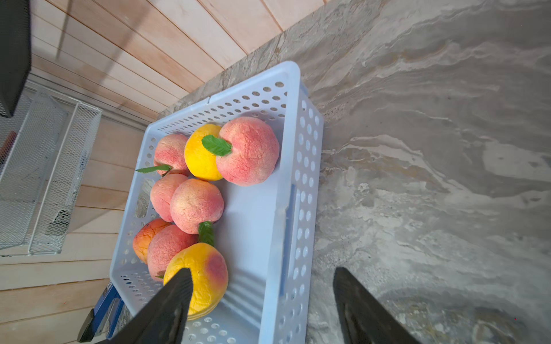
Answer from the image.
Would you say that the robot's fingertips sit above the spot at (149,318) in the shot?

Yes.

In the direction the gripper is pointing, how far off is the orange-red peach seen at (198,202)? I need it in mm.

Approximately 150mm.

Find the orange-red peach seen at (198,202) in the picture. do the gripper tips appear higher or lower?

The gripper tips are lower in the picture.

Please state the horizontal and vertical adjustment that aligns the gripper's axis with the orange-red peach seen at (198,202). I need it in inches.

Move the gripper 3.6in to the left and 2.5in down.

